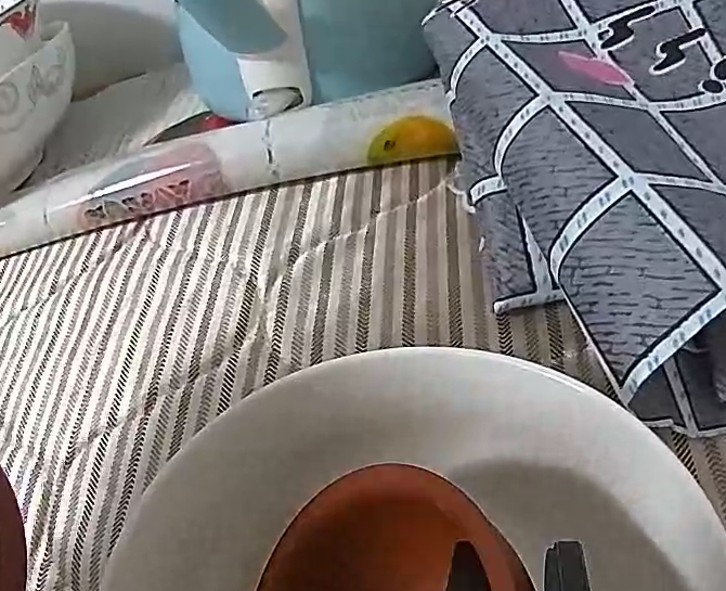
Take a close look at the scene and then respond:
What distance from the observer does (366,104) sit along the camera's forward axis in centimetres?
27.3

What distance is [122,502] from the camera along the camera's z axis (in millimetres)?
202

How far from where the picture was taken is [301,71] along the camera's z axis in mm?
294

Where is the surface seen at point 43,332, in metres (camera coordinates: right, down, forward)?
(-0.145, 0.011, 0.277)

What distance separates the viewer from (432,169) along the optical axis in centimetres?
28.1

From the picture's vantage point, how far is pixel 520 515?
134 millimetres

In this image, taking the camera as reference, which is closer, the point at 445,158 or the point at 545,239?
the point at 545,239

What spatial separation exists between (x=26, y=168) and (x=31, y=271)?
9.4cm

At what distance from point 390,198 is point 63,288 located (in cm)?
15.7

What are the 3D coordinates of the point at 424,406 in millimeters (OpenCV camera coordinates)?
(13, 23, 138)

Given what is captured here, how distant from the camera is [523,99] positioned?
7.48 inches

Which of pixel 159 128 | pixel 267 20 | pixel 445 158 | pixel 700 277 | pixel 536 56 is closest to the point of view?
pixel 700 277

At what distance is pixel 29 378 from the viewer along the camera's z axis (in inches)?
10.19

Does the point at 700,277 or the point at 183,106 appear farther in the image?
the point at 183,106

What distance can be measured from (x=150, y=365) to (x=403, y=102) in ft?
0.47

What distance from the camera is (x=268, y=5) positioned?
26.9 centimetres

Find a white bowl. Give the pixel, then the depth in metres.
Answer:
(418, 435), 0.140 metres

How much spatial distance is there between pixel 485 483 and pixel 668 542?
43mm
